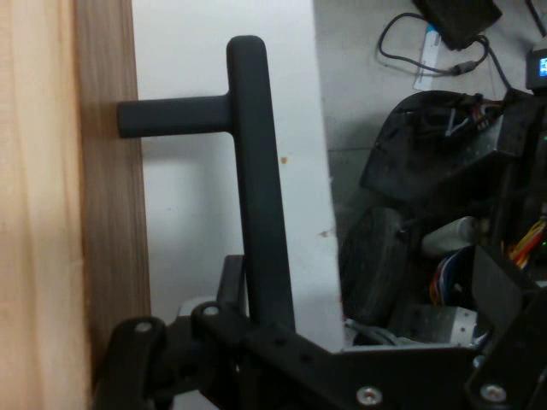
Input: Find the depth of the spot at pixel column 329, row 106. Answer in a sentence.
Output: Relative to the camera, the spot at pixel column 329, row 106 sits at a depth of 773 millimeters.
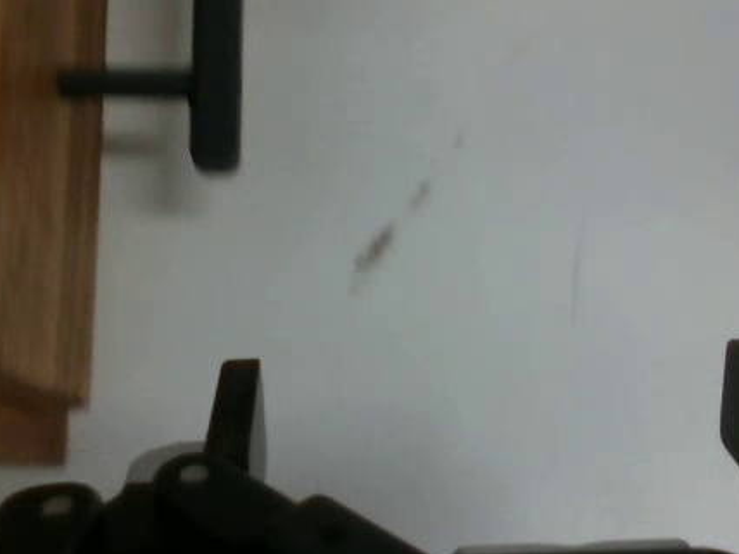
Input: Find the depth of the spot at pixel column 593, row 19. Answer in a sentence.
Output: Relative to the camera, the spot at pixel column 593, row 19 sits at a depth of 391 millimeters.
